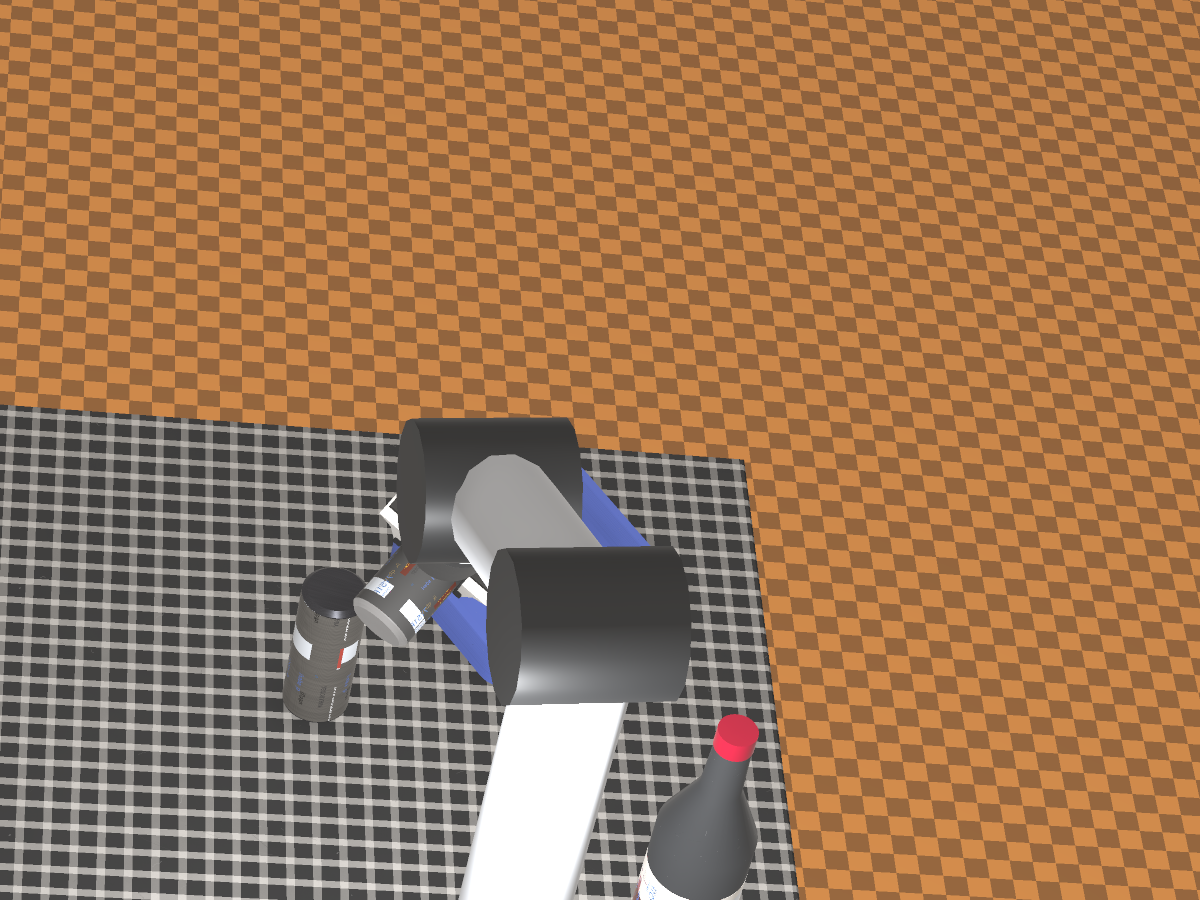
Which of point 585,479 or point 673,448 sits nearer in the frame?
point 585,479

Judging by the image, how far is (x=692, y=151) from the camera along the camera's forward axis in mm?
5182

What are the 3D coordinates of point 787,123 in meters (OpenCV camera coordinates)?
(0.243, -0.424, 5.254)

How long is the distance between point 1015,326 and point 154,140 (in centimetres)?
109.7

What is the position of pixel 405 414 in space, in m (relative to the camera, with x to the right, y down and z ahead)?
(-0.229, -0.042, 4.766)

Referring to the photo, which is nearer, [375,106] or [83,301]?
[83,301]

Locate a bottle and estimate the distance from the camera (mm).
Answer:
[706,826], 2923 mm

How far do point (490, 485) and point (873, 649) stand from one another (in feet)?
6.26

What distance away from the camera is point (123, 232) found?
4.89 meters

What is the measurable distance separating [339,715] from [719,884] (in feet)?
1.34

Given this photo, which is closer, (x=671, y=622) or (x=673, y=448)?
(x=671, y=622)

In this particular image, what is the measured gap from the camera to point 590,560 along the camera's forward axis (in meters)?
2.61

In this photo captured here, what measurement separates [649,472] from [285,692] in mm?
429

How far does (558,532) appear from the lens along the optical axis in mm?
2686

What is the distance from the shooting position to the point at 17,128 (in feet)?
16.37

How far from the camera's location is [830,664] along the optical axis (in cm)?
461.0

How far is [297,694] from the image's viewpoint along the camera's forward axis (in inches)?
125.56

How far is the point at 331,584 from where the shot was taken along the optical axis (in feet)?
10.28
